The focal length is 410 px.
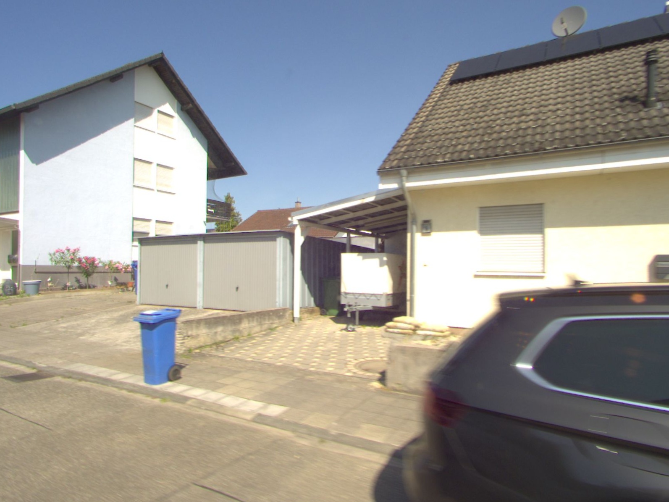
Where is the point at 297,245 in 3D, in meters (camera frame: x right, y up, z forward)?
(-0.91, 0.13, 10.22)

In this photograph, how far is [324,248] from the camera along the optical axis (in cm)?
1219

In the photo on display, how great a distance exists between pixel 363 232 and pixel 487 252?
19.7 ft

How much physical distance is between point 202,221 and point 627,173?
20.7 meters

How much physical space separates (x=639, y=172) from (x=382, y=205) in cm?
516

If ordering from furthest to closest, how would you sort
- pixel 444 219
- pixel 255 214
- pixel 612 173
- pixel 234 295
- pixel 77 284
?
pixel 255 214
pixel 77 284
pixel 234 295
pixel 444 219
pixel 612 173

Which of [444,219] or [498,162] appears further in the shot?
[444,219]

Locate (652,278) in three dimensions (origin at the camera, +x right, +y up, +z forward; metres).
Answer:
(5.05, -0.42, 6.64)

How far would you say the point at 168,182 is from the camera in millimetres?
21649

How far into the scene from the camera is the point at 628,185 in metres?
6.86

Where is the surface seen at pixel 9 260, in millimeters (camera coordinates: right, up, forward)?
(-13391, -375, 16738)

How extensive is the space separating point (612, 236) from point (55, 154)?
62.5 feet

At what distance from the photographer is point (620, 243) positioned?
6.85 metres

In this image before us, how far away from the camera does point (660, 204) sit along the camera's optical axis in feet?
21.8

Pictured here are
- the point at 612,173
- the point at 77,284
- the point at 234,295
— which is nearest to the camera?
the point at 612,173

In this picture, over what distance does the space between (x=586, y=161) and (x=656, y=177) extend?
116 centimetres

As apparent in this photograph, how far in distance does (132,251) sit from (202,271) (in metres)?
9.99

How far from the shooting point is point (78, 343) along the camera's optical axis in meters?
8.05

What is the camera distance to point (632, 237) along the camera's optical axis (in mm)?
6781

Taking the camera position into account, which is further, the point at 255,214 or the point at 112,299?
the point at 255,214

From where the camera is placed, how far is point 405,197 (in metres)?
9.87

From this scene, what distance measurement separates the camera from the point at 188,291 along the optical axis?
39.0 feet

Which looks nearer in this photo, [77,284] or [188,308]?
[188,308]
